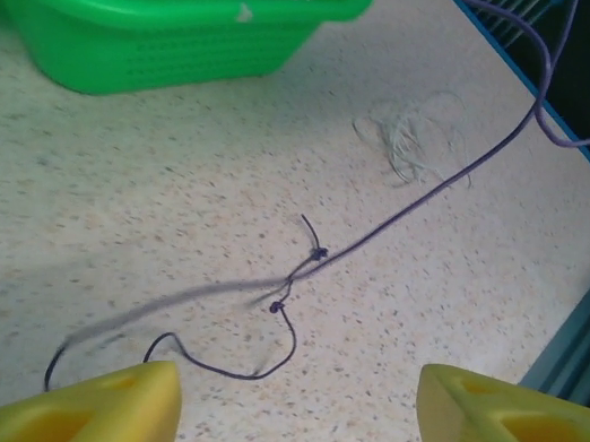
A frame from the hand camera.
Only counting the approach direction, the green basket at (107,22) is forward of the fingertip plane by 14.9 centimeters.
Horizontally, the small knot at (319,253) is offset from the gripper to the right.
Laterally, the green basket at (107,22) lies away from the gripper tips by 8.8 centimeters left.
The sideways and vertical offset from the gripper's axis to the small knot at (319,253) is 1.4 centimeters right and 8.5 centimeters down.
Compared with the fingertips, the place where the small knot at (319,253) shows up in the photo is higher.
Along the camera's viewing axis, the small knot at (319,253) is 30.7 centimeters out.
